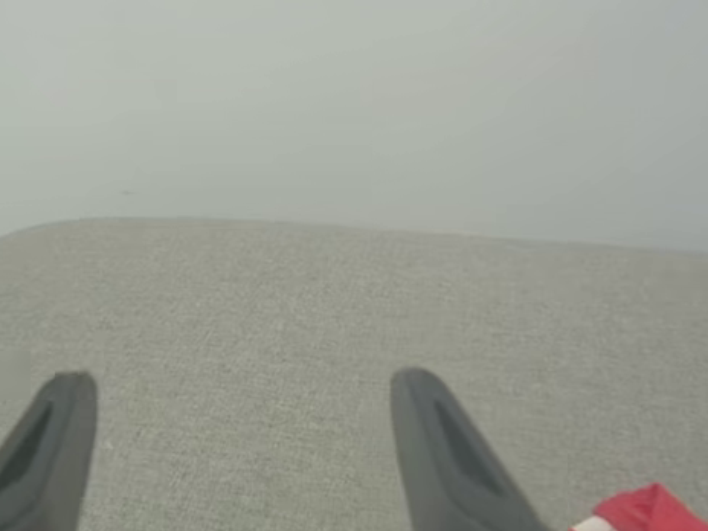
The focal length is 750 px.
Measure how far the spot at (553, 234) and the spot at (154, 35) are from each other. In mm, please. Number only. 394
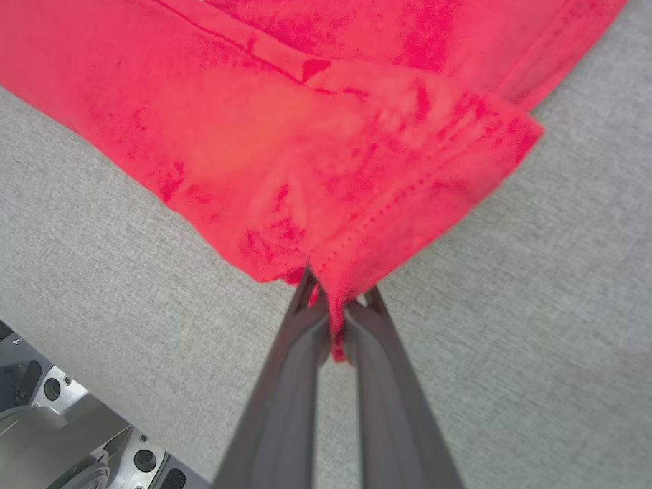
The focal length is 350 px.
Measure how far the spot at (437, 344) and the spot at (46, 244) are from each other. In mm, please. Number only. 191
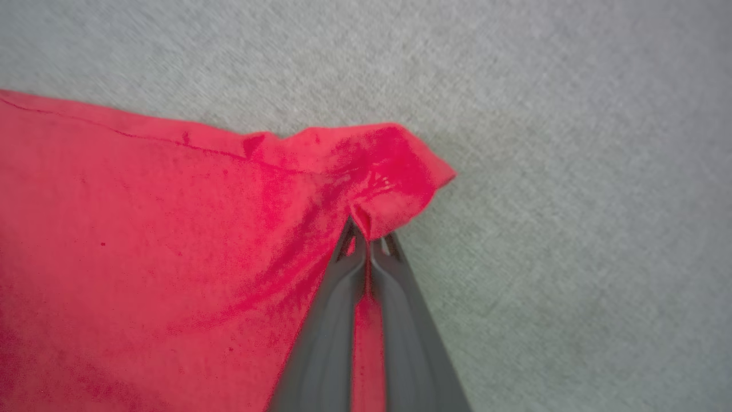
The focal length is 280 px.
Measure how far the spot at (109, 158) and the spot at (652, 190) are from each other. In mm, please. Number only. 231
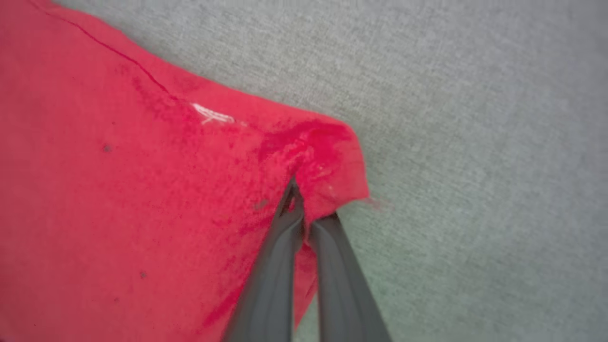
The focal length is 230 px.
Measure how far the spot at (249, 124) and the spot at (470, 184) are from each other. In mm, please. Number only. 106
